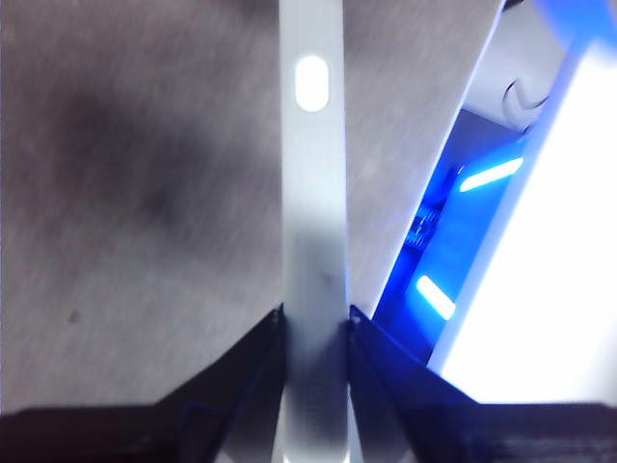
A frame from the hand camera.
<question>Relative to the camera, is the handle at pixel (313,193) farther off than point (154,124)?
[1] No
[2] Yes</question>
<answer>[1]</answer>
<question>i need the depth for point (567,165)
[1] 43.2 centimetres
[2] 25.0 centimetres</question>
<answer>[2]</answer>
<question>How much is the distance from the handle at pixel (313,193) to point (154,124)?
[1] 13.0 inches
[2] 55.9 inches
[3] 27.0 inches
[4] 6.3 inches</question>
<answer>[4]</answer>
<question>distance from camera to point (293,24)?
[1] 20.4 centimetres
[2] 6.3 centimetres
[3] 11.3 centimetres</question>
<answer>[3]</answer>
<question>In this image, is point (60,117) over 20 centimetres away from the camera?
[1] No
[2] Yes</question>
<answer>[2]</answer>
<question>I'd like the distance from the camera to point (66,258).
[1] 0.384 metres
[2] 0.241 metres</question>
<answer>[2]</answer>
